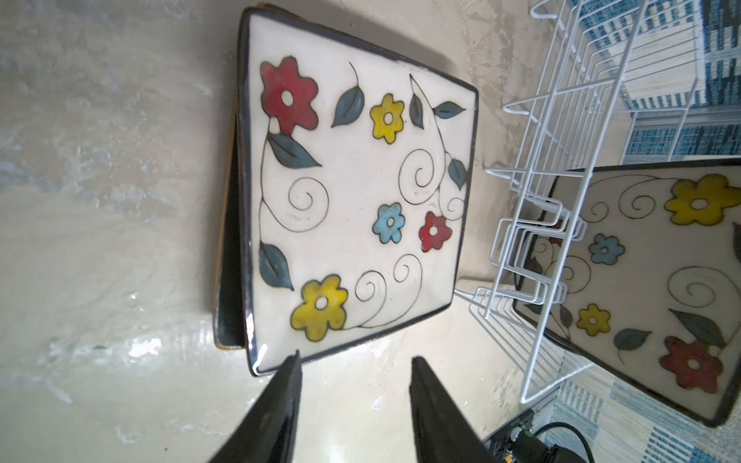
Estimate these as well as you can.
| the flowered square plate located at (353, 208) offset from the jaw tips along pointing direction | 5 inches. |
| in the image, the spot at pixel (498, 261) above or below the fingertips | Above. |
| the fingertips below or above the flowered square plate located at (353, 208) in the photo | Below. |
